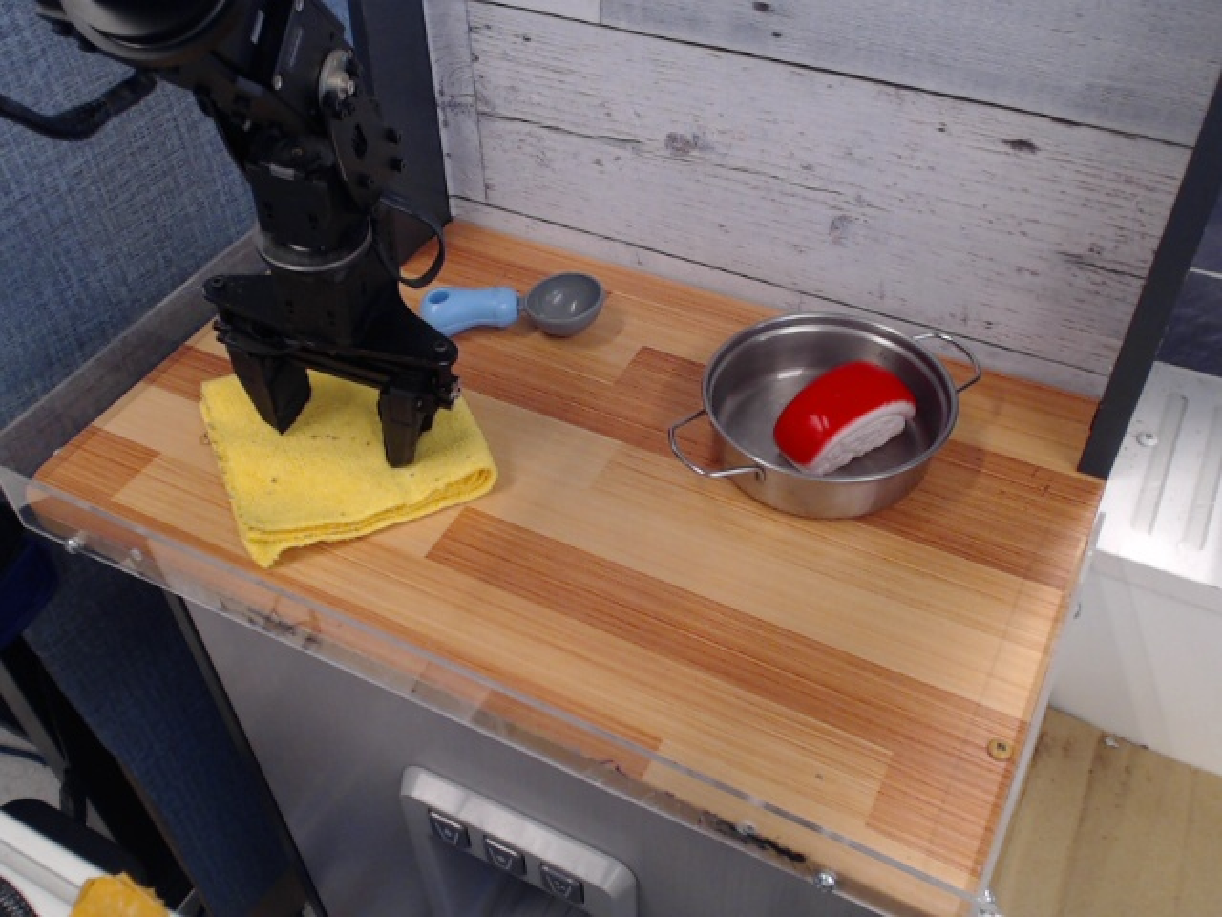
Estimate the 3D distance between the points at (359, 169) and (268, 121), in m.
0.041
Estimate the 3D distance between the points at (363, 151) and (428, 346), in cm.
8.2
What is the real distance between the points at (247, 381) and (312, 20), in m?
0.182
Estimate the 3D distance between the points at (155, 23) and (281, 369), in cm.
21.8
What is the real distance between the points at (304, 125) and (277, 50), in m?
0.024
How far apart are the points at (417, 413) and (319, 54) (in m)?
0.155
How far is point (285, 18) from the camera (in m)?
0.321
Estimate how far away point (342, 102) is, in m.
0.353
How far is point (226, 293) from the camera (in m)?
0.448
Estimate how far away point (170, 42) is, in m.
0.275
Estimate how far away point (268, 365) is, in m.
0.465
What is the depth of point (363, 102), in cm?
36.7
